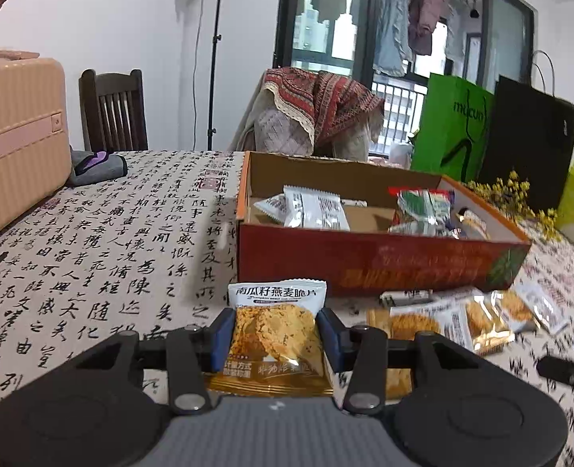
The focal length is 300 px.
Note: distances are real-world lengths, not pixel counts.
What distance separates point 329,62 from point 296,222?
218.0 cm

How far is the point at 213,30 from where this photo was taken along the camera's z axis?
1.385m

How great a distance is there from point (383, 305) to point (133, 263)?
24.3 centimetres

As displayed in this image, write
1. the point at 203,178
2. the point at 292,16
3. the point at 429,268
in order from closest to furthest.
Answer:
1. the point at 429,268
2. the point at 203,178
3. the point at 292,16

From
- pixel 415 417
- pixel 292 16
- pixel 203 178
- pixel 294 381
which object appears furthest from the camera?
pixel 292 16

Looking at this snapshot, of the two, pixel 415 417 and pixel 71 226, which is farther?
pixel 71 226

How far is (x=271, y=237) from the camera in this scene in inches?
8.64

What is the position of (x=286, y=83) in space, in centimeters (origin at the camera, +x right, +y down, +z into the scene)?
(-0.1, -62.0, 112.7)

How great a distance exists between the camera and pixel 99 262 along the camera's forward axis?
259 millimetres

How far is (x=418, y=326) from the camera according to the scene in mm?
188

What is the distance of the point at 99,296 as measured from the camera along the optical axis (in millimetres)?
220

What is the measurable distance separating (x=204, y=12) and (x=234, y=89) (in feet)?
1.746

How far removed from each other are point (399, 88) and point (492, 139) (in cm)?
321.9

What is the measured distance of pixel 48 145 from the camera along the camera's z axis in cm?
34.0

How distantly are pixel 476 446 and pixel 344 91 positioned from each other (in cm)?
123.0

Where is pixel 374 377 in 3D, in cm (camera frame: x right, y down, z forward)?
(2.3, 3.7, 6.9)

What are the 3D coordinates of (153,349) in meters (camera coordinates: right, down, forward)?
(-0.045, 0.038, 0.087)

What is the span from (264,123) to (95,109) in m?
0.652

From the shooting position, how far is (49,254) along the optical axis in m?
0.256

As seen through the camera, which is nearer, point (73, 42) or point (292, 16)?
point (73, 42)

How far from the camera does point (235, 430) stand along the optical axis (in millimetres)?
49

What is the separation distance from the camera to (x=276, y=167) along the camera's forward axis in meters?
0.420

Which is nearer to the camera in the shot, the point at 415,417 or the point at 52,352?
the point at 415,417
